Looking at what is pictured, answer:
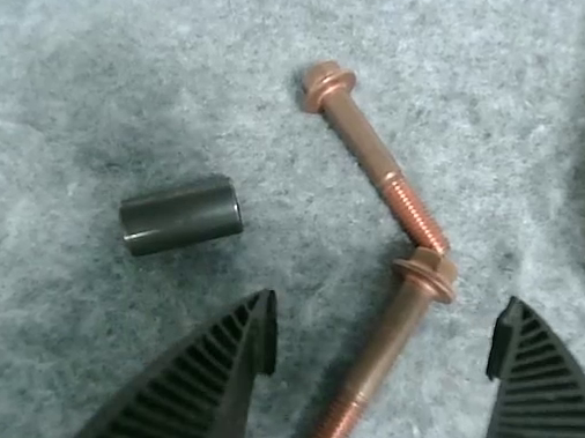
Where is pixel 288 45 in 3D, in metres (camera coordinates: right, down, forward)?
(-0.001, -0.063, 0.190)

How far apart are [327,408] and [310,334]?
0.81 inches

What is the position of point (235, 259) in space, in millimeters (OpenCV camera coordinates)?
(-17, 12, 160)

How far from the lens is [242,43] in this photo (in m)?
0.190

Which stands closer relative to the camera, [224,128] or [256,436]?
[256,436]

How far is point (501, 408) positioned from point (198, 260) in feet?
0.314

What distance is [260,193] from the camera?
0.552ft

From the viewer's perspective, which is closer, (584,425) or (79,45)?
(584,425)

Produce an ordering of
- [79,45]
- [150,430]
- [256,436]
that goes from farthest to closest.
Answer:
[79,45], [256,436], [150,430]

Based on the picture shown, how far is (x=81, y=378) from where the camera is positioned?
0.486ft

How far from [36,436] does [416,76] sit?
162mm

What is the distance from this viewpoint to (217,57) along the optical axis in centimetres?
18.8

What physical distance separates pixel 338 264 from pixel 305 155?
0.039m

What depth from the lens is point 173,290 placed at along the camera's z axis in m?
0.157

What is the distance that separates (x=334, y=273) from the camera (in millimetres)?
158

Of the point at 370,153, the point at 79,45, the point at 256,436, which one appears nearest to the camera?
the point at 256,436

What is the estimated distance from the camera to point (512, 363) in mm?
104

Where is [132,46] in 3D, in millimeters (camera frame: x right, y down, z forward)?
(-57, -62, 189)

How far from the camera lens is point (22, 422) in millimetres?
144

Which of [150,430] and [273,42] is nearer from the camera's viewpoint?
[150,430]

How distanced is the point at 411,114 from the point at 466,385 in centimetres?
9.0

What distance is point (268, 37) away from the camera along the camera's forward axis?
0.191 metres

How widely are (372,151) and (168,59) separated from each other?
0.082 metres
